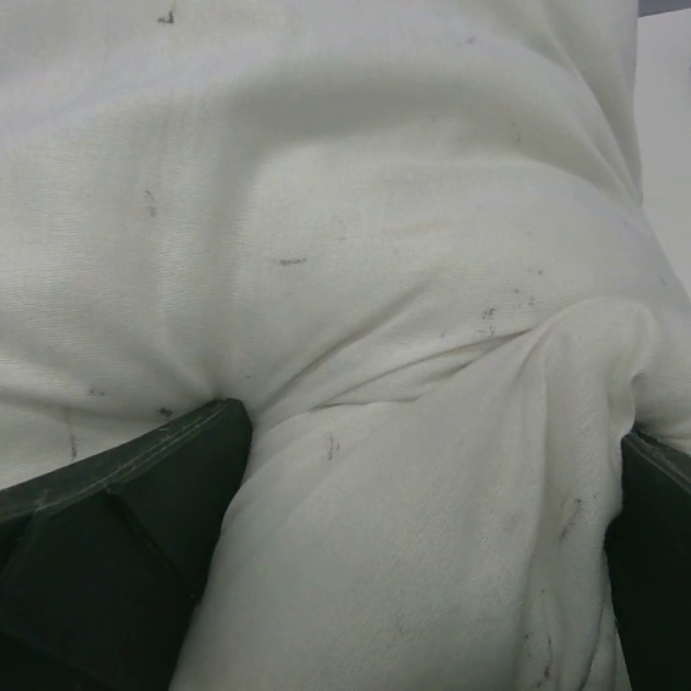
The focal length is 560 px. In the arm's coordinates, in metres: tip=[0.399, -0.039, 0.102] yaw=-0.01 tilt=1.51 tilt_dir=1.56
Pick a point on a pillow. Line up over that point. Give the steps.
Pillow: pixel (390, 216)
Where the gripper would land: (408, 409)
Gap right in the image ≈ -0.001 m
Gap up in the image ≈ 0.020 m
Image right, in the arm's axes = (cos(yaw), sin(yaw)) = (cos(-0.01), sin(-0.01)) = (1.000, -0.010)
Image up, in the arm's axes = (-sin(yaw), cos(yaw)) = (0.010, 1.000)
Move = gap right * image right + gap up * image up = -0.001 * (1.000, -0.010) + 0.020 * (0.010, 1.000) = (-0.001, 0.020) m
Goal = tip + move = (0.399, -0.039) + (-0.001, 0.020) = (0.398, -0.019) m
Distance to move = sqrt((-0.001)^2 + 0.020^2) = 0.02002 m
Lined up to begin with (within 0.02 m)? 0.02002 >= 0.02, so no
